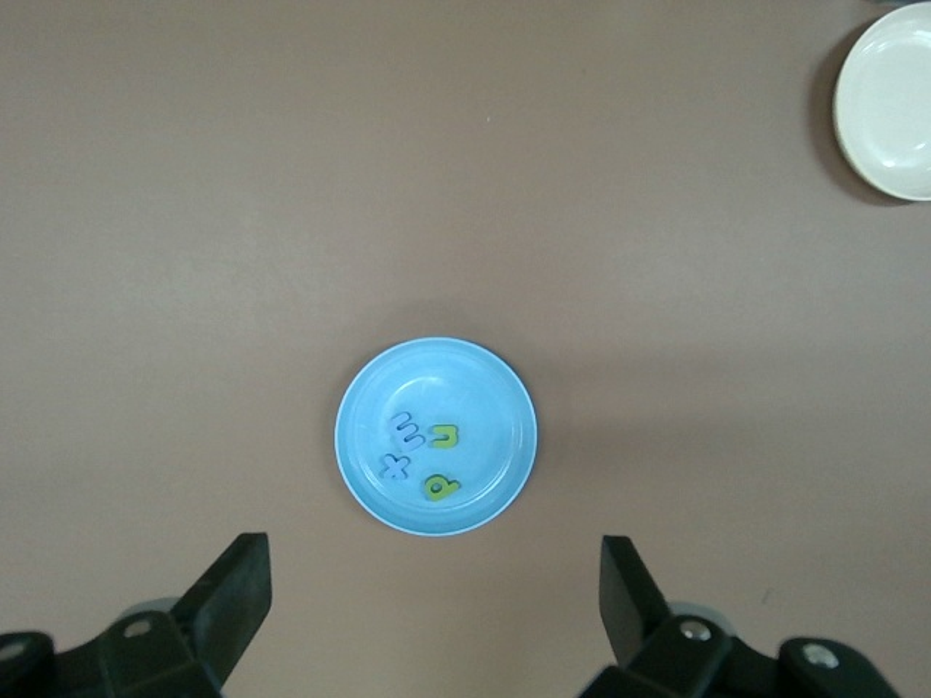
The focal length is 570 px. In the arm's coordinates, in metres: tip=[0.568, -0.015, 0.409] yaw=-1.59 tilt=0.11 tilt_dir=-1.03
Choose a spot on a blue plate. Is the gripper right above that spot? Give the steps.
Blue plate: at (434, 420)
Where the gripper would land: (424, 405)
Offset right in the picture ~ 0.010 m
Offset up in the picture ~ -0.017 m
Picture right, in the arm's axes = (cos(yaw), sin(yaw)) = (cos(-1.59), sin(-1.59)) = (-0.019, -1.000)
Picture up, in the arm's axes = (-sin(yaw), cos(yaw)) = (1.000, -0.019)
Move = offset right * picture right + offset up * picture up = 0.010 * (-0.019, -1.000) + (-0.017) * (1.000, -0.019) = (-0.017, -0.010) m
Goal = tip + move = (0.568, -0.015) + (-0.017, -0.010) = (0.551, -0.025) m
Length of the move = sqrt((-0.017)**2 + (-0.010)**2) = 0.01972 m
Lined up (within 0.02 m)? 0.01972 < 0.02, so yes
